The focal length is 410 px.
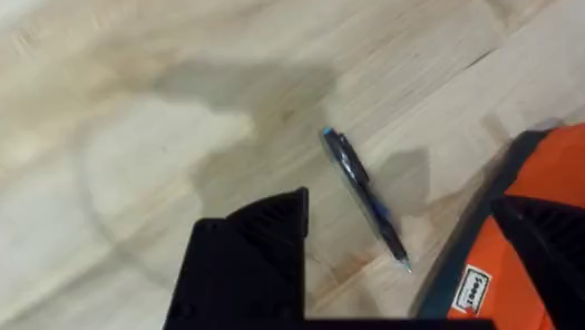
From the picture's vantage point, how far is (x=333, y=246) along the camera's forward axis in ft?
1.126

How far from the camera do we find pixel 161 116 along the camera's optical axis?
0.322 m

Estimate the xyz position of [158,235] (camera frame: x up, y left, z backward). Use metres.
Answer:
(-0.056, 0.106, -0.325)

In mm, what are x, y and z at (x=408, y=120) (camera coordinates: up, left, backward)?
(38, -100, -347)

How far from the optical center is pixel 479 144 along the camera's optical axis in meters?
0.356

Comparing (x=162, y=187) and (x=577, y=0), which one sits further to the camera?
(x=577, y=0)

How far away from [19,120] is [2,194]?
0.056 metres

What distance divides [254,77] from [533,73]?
249mm

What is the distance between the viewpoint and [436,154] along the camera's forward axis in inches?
13.83

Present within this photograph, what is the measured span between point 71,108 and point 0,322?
0.170m

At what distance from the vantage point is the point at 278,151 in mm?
334

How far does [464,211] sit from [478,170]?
0.128ft

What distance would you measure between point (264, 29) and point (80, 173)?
0.181m

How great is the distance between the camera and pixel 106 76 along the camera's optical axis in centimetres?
31.7

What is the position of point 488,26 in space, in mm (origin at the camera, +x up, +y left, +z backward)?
(121, -172, -353)

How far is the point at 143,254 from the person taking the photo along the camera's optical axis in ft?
1.062

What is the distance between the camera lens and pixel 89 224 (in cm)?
31.8

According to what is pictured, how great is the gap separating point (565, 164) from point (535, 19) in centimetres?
14.1

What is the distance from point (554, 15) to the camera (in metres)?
0.360

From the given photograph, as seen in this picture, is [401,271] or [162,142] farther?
[401,271]

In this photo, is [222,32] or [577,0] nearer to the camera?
[222,32]
